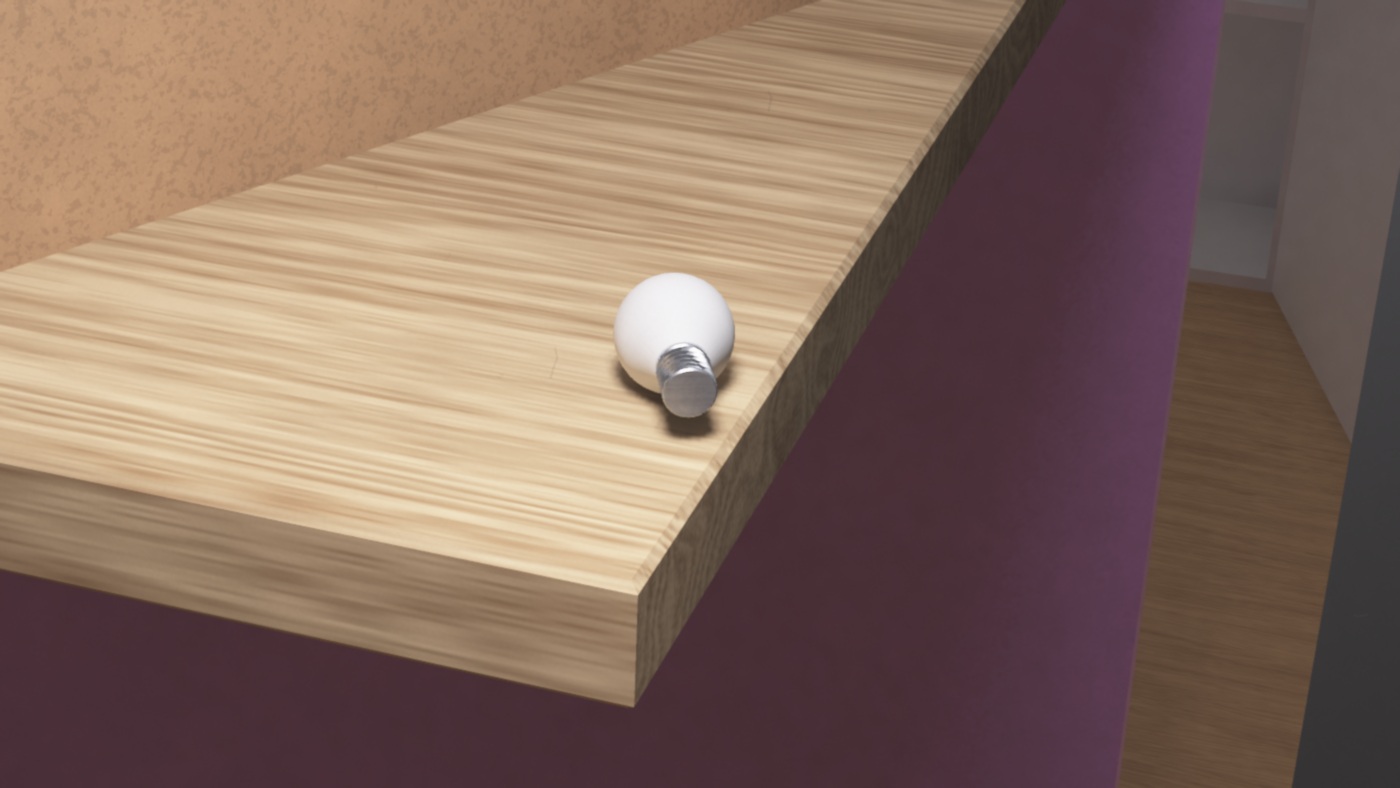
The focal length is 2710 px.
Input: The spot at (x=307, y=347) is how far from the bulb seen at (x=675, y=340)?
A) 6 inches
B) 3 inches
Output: B
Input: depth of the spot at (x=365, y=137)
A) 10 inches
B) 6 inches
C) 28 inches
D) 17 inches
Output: C
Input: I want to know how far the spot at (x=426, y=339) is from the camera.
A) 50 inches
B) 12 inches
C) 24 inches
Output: C
